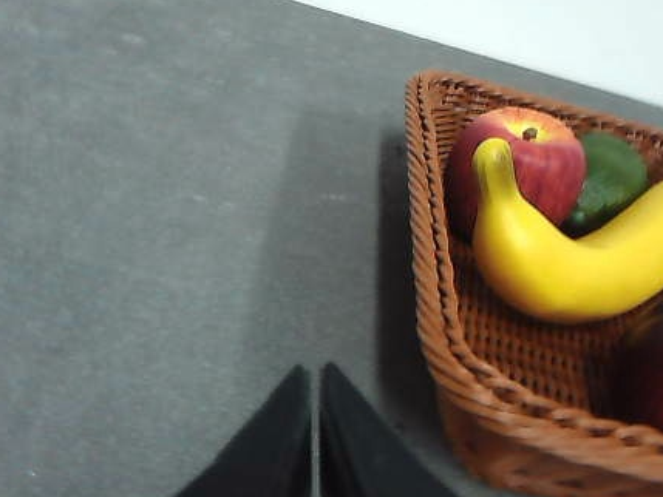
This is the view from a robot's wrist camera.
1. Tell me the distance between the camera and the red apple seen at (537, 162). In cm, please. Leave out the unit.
34
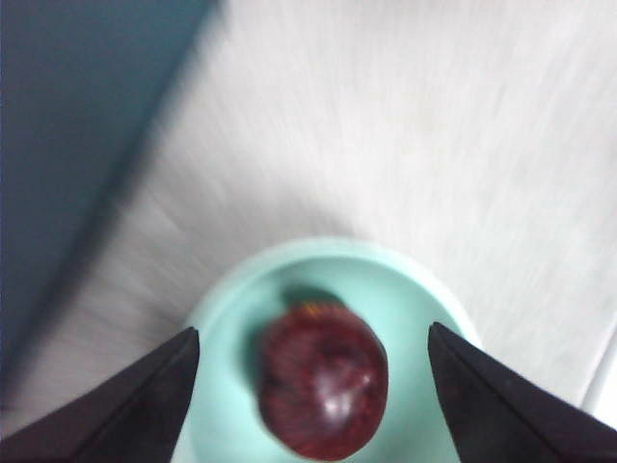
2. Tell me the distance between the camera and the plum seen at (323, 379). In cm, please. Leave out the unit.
16
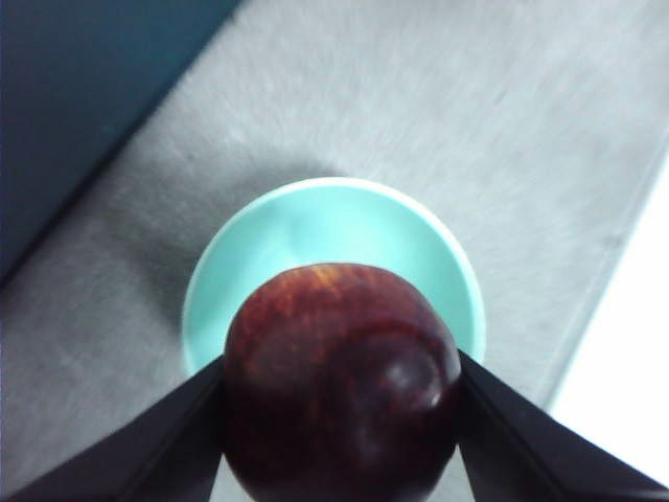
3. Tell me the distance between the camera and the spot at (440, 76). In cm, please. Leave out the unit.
28
